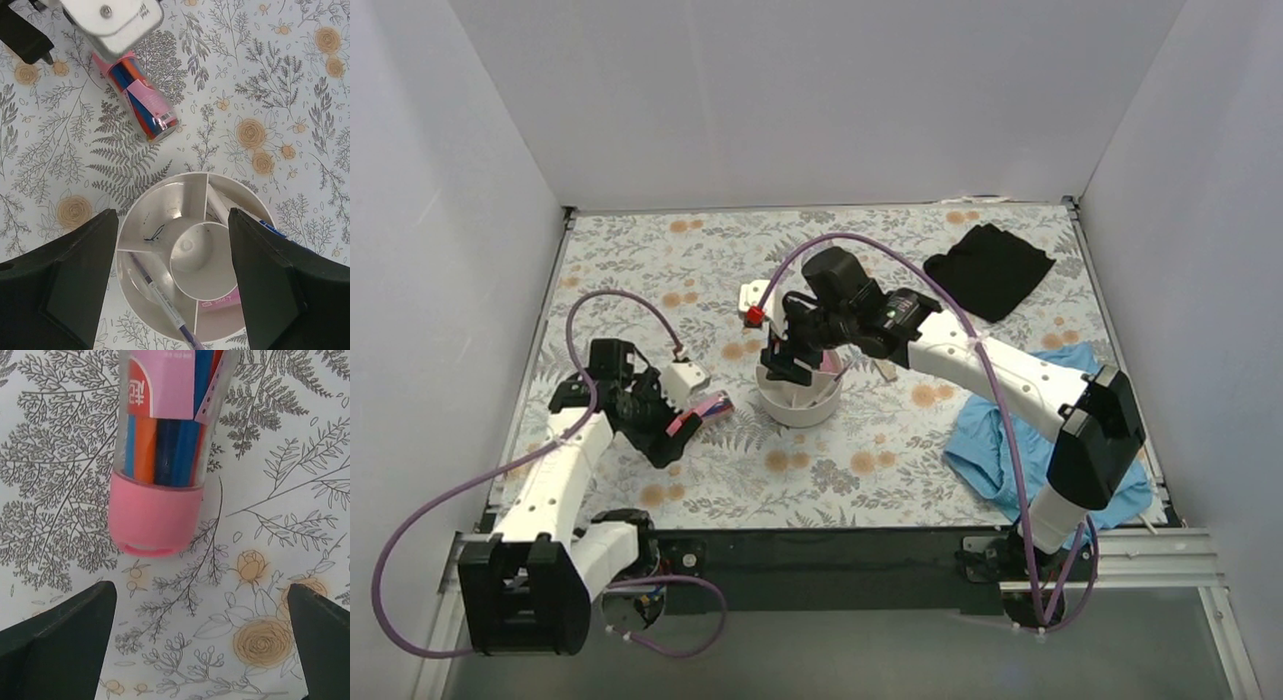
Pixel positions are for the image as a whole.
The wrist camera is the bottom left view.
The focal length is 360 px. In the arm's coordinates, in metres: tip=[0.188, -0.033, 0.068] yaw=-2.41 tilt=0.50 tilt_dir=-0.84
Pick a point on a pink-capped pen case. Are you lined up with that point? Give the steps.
Pink-capped pen case: at (165, 427)
Spot straight below the gripper: (202, 542)
Error right in the image ≈ -0.014 m
Error up in the image ≈ 0.064 m
Image right, in the arm's axes = (cos(yaw), sin(yaw)) = (cos(-2.41), sin(-2.41)) = (-0.744, -0.668)
Image up, in the arm's axes = (-sin(yaw), cos(yaw)) = (0.668, -0.744)
Move = error right × image right + error up × image up = -0.014 × (-0.744, -0.668) + 0.064 × (0.668, -0.744) = (0.053, -0.038) m
New position = tip + move = (0.188, -0.033) + (0.053, -0.038) = (0.241, -0.071) m
Distance to move = √(0.053² + (-0.038)²) = 0.065 m
Lined up (within 0.02 m)? 0.065 ≥ 0.02, so no
